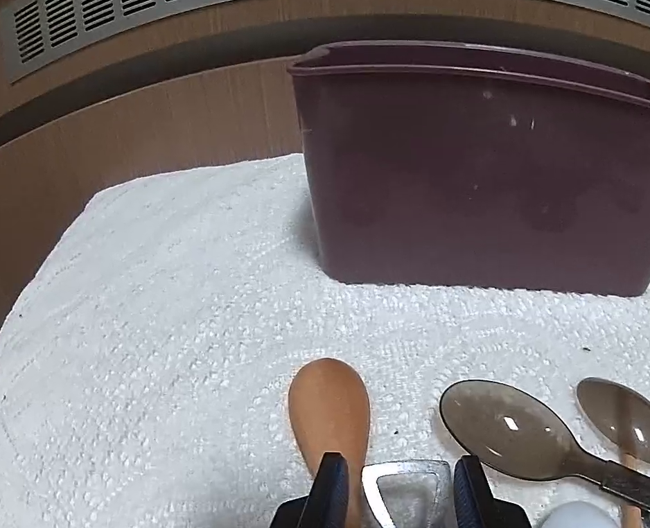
measured distance the surface at 224,219 to the surface at 357,413 (cm): 17.6
spatial distance the surface at 198,140 to the surface at 394,353 (cm): 27.1
range to the surface at 278,120 (cm): 34.2
estimated depth of the surface at 251,509 (cm): 12.3
the surface at 198,140 camera range (cm): 35.0
